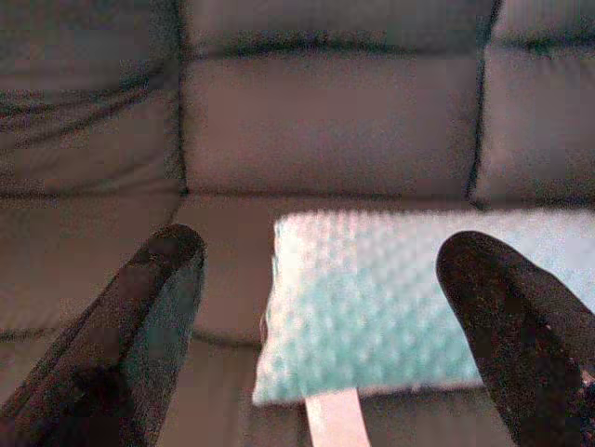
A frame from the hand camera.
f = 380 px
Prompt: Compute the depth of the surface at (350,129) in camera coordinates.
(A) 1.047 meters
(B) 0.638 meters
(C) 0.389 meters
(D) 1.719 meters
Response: (B)

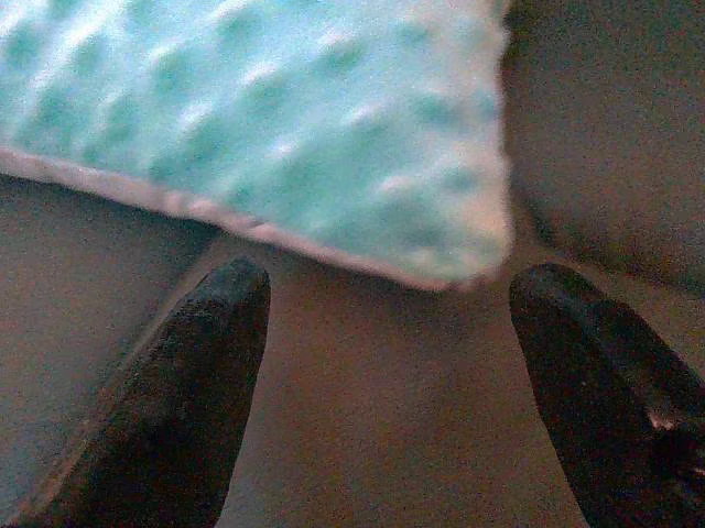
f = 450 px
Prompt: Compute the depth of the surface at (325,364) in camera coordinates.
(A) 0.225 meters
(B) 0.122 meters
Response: (B)

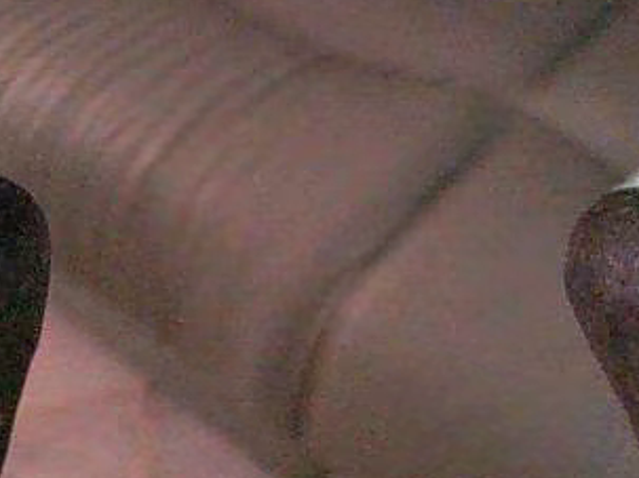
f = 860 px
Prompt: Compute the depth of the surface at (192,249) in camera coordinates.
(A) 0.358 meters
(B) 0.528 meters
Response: (B)

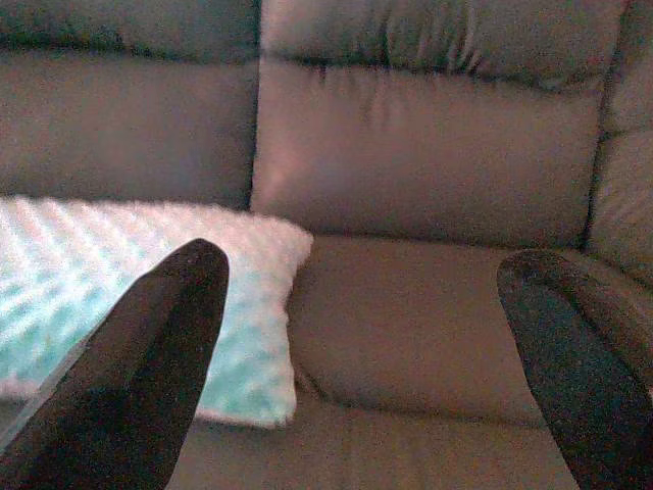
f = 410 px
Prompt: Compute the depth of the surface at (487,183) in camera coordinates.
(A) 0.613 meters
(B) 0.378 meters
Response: (A)

